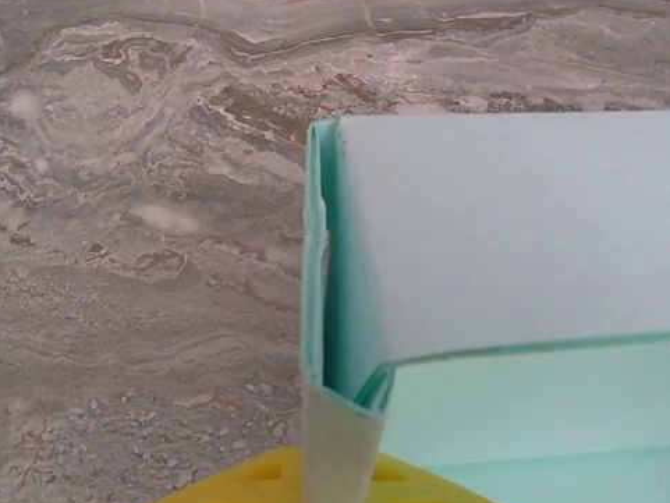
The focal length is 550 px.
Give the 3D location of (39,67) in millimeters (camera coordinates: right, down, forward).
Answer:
(-166, -104, 304)

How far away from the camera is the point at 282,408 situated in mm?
209

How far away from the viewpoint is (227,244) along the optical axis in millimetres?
249

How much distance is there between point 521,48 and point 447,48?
1.97 inches

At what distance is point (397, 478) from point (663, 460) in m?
0.101

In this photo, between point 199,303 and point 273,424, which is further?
point 199,303

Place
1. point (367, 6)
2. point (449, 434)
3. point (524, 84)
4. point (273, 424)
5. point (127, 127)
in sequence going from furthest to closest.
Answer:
point (367, 6) > point (524, 84) > point (127, 127) > point (273, 424) > point (449, 434)

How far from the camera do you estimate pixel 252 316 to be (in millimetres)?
230

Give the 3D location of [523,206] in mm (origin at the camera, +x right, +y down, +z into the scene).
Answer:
(20, -5, 60)

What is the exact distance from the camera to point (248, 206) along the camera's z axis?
0.862 feet

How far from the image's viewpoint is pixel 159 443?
0.642 ft

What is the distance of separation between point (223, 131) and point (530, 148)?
24.3 centimetres

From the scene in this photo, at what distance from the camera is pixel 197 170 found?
27.3 cm

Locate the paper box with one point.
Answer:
(532, 219)

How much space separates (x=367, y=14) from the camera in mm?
364

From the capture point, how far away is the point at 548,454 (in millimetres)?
136

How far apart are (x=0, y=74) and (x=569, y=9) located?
1.209 ft

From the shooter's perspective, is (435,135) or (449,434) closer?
(435,135)
